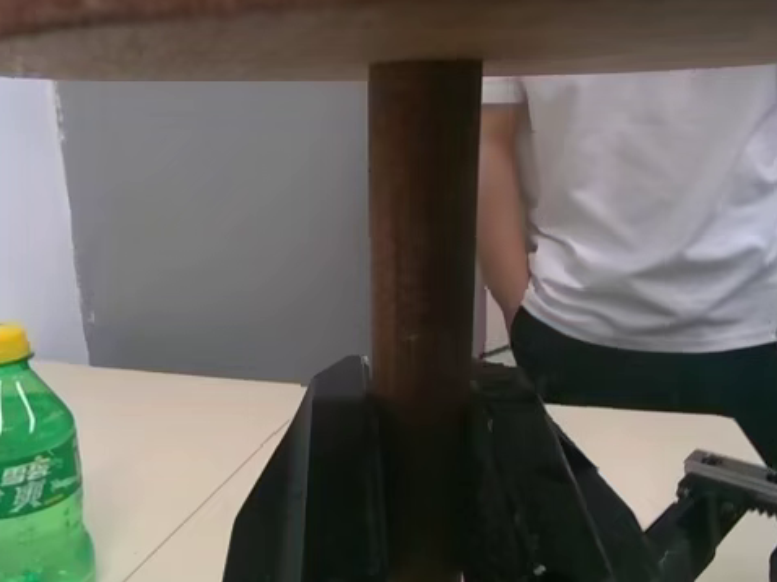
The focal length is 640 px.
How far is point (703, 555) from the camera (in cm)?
18.2
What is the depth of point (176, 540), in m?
0.411
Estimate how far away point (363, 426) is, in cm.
7.4
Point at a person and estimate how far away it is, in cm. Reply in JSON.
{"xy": [662, 202], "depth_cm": 70.7}
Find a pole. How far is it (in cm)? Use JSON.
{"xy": [421, 252], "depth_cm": 7.4}
